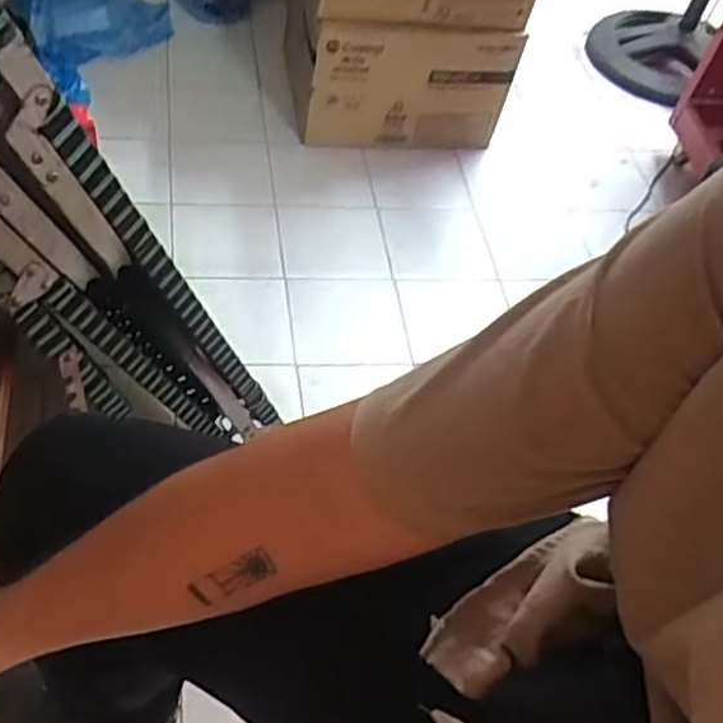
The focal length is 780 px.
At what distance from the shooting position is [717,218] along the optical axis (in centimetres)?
29.4

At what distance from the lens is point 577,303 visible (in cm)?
32.7

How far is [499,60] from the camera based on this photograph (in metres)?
1.527

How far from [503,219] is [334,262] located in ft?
1.271

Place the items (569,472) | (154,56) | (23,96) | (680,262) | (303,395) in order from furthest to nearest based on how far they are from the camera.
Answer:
(154,56) > (303,395) > (23,96) > (569,472) > (680,262)

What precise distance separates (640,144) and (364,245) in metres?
0.638

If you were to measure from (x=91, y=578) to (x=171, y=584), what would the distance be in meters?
0.048

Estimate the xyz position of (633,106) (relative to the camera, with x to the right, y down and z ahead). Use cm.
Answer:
(53.6, -50.2, 171.9)

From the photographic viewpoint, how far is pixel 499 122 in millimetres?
1572

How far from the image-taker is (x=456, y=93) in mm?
1561

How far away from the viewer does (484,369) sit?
341 millimetres

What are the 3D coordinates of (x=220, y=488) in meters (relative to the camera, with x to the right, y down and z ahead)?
(-0.071, 0.064, 0.383)

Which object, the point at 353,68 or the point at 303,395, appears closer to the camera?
the point at 303,395

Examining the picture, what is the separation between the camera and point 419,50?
1.490m

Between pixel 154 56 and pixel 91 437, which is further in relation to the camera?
pixel 154 56

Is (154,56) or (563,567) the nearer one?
(563,567)

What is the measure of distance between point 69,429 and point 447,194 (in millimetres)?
1187

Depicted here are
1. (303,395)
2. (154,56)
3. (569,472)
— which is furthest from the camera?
(154,56)

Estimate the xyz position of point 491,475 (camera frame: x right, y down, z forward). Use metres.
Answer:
(0.055, 0.049, 0.336)

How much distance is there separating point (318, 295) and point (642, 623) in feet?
3.478

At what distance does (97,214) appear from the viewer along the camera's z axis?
24.57 inches

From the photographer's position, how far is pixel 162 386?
0.848m

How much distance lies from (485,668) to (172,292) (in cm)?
46.8
